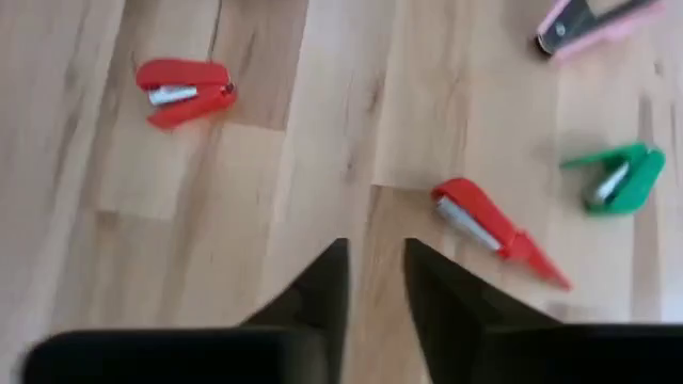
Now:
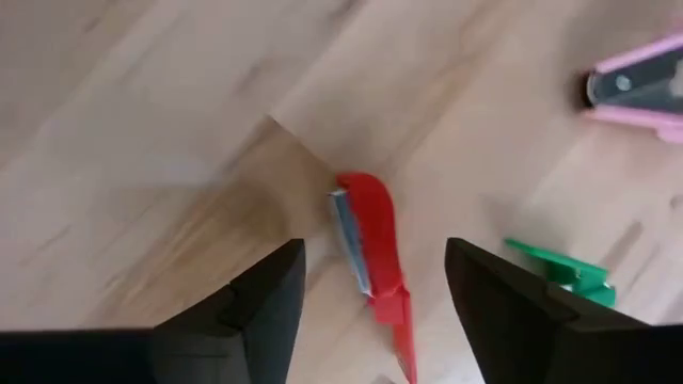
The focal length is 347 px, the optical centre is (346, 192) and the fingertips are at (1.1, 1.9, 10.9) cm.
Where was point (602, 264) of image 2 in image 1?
[640, 138]
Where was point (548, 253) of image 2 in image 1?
[593, 154]
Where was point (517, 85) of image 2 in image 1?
[497, 72]
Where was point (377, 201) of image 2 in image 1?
[468, 188]
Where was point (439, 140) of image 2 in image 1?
[474, 133]
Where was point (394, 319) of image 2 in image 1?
[528, 252]
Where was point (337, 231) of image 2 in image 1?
[455, 223]
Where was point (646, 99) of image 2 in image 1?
[582, 27]
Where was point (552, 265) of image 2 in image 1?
[604, 159]
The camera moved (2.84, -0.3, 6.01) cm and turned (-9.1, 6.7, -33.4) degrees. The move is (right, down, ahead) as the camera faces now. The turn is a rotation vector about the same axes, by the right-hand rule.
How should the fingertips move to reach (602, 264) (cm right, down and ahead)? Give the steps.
Match in image 1: (640, 138)
Lens distortion: small
With the camera's turn undone = (640, 138) rotated by (9.1, -6.7, 33.4) degrees = (576, 238)
Shift in x = 576 − 602 = -26 px
Pixels from centre = 576 − 346 = 230 px
Depth = (focal length × move right − pixels from centre × move ahead) / shift = (347 × 2.84 − 230 × 6.01) / (-26) = (985.48 − 1382.3) / (-26) = -396.82 / (-26) = 15.3 cm
Right of the camera = (x − centre x) × depth / focal length = (602 − 346) × 15.3 / 347 = 11.3 cm
Down from the camera = (y − centre y) × depth / focal length = (264 − 192) × 15.3 / 347 = 3.2 cm
Offset = (right, down, depth) − fingertips = (11.3, 3.2, 15.3) − (1.1, 1.9, 10.9) = (10.2, 1.3, 4.4) cm
Is that point where the fingertips would close? no
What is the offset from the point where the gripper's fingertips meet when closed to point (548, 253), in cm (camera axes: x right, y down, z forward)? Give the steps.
Match in image 1: (593, 154)
Lens distortion: small
With the camera's turn undone = (593, 154) rotated by (9.1, -6.7, 33.4) degrees = (535, 228)
Shift in y = 228 − 253 = -25 px
Pixels from centre = 228 − 192 = 36 px
Depth = (focal length × move down − pixels from centre × move ahead) / shift = (347 × (-0.3) − 36 × 6.01) / (-25) = (-104.1 − 216.36) / (-25) = -320.46 / (-25) = 12.8 cm
Right of the camera = (x − centre x) × depth / focal length = (548 − 346) × 12.8 / 347 = 7.5 cm
Down from the camera = (y − centre y) × depth / focal length = (253 − 192) × 12.8 / 347 = 2.3 cm
Offset = (right, down, depth) − fingertips = (7.5, 2.3, 12.8) − (1.1, 1.9, 10.9) = (6.4, 0.4, 1.9) cm
Is that point where the fingertips would close? no
